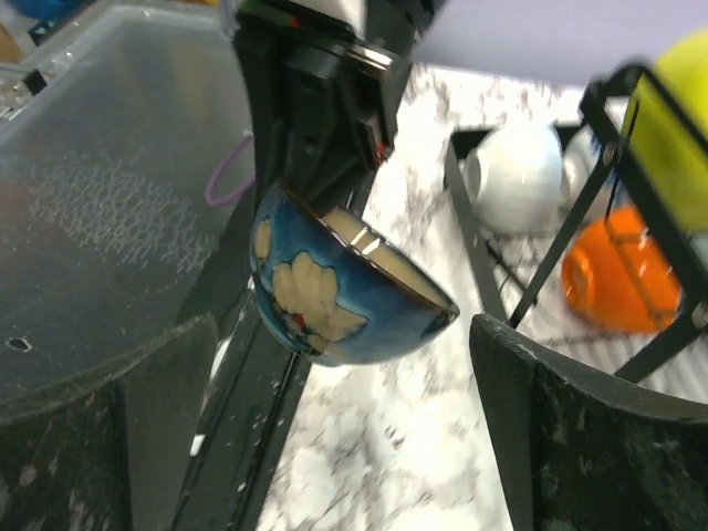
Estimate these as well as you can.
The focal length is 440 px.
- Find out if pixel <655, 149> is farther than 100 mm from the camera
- Yes.
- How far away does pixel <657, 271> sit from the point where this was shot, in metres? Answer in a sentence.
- Pixel <657, 271> has a depth from the camera of 0.336 m.
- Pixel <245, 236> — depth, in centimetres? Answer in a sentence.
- In this image, the depth of pixel <245, 236> is roughly 49.3 cm.
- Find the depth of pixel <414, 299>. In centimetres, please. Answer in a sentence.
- The z-distance from the camera to pixel <414, 299> is 18.9 cm.
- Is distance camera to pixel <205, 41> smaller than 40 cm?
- No.
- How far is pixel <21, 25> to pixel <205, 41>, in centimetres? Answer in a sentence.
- Pixel <21, 25> and pixel <205, 41> sit about 189.3 cm from each other.
